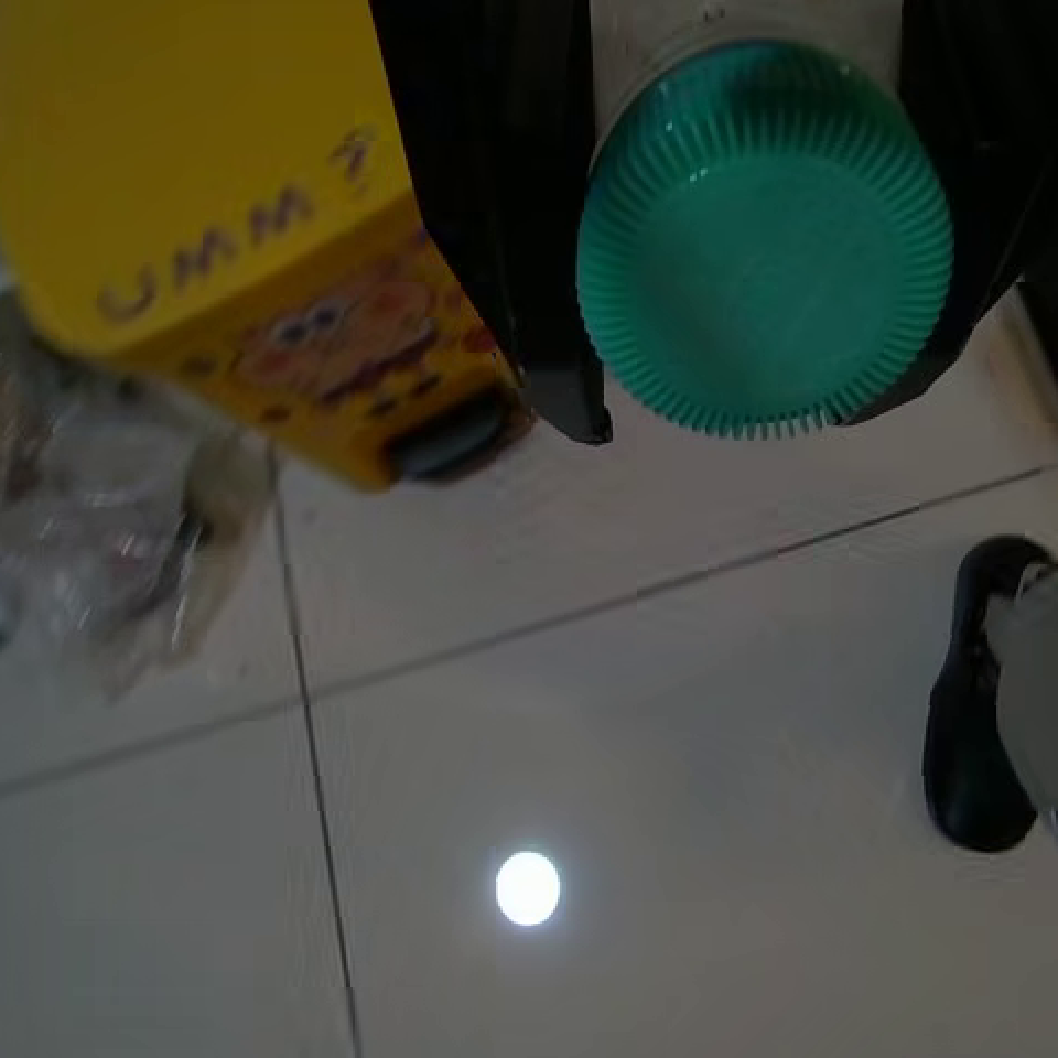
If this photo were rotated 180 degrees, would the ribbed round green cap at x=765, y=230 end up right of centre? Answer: No.
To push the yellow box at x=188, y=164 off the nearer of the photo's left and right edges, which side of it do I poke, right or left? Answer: Right.
